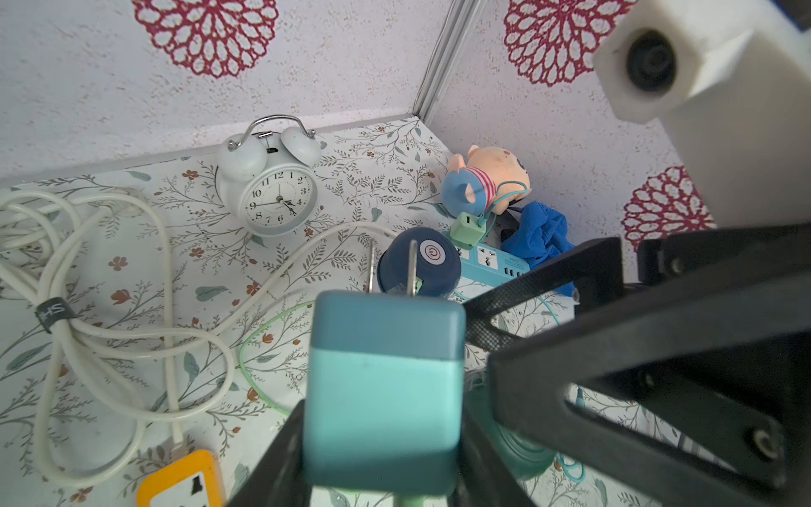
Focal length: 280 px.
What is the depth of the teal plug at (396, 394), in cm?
7.2
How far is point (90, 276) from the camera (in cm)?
29.3
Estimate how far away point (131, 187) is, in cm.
35.9
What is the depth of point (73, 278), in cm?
28.8
